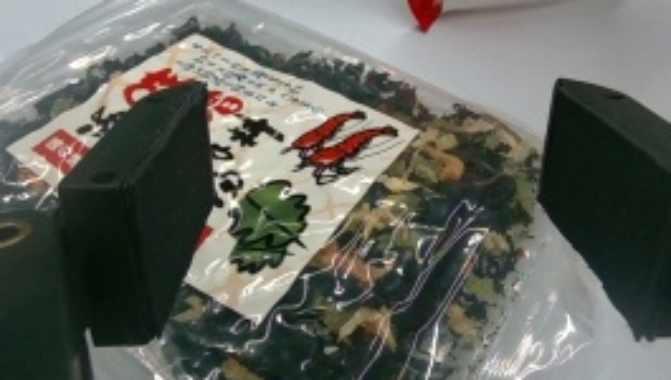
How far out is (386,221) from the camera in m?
0.187

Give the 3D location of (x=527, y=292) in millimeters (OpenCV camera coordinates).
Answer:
(64, 34, 185)

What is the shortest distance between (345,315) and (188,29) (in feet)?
0.570

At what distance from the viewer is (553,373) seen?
0.174m

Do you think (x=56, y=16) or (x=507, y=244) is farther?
(x=56, y=16)

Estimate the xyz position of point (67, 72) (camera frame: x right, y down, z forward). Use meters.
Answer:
(-0.119, -0.052, 0.241)

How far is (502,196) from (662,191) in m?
0.128

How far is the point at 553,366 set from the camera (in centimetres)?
17.5

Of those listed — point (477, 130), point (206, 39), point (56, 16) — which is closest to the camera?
point (477, 130)

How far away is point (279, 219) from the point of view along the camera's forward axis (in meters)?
0.185

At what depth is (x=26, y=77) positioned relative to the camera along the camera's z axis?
24.3 centimetres

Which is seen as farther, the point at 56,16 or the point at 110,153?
the point at 56,16

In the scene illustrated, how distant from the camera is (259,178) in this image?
0.643 feet

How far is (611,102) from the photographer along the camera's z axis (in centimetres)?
9.4

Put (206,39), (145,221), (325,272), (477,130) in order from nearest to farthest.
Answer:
1. (145,221)
2. (325,272)
3. (477,130)
4. (206,39)

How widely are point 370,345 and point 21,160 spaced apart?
0.141 metres

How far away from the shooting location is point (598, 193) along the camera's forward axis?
0.295 feet

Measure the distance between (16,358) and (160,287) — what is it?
0.029 meters

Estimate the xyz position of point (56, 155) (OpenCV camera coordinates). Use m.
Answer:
(-0.102, -0.013, 0.202)

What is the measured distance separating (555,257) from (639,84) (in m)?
0.138

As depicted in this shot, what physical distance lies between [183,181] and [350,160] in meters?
0.113

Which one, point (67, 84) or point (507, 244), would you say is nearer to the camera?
point (507, 244)

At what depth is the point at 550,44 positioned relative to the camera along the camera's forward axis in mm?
295
